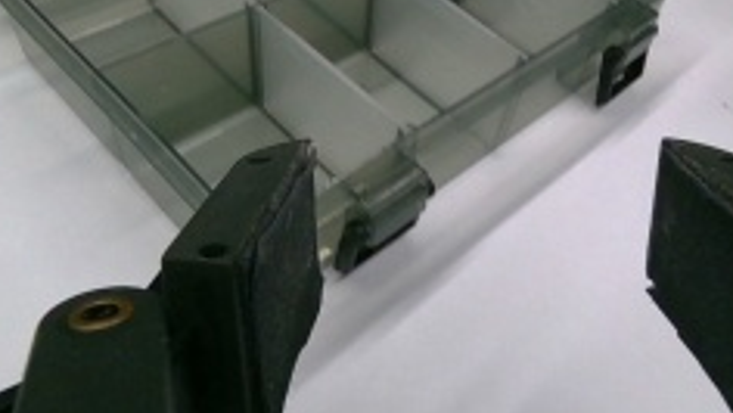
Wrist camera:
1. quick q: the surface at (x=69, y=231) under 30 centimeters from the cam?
Yep
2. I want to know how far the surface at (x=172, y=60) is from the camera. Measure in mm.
That's 189 millimeters.
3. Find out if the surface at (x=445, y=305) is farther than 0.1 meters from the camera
Yep
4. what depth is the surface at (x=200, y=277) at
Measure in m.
It's about 0.073 meters away.
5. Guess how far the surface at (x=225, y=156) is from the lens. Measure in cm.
The surface at (x=225, y=156) sits about 21.3 centimeters away.
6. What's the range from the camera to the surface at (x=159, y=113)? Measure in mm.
The surface at (x=159, y=113) sits about 201 millimeters away.
